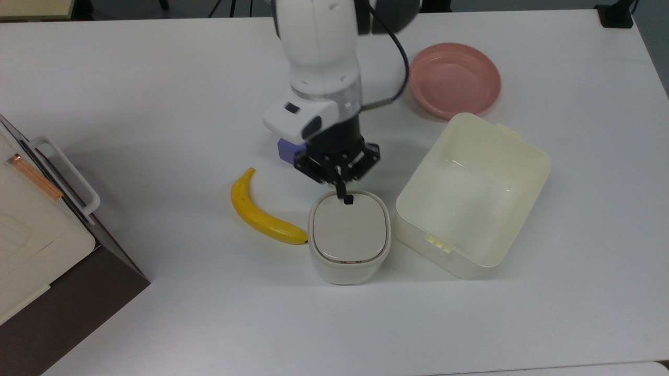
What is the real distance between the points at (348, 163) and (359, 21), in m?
0.193
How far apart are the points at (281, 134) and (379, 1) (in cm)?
19.2
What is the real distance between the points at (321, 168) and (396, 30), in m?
0.229
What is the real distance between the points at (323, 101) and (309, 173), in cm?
16.3
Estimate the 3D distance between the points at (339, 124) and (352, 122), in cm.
1.7
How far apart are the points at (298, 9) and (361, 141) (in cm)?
23.7
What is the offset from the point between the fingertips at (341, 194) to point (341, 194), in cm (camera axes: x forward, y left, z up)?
-0.6, 0.1, 0.0
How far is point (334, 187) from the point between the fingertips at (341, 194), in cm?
2.8
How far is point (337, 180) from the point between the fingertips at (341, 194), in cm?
4.4
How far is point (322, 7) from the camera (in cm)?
46.3
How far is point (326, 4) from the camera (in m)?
0.462
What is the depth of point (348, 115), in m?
0.572
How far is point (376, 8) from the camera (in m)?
0.548
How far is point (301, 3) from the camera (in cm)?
46.1
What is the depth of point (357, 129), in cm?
61.8
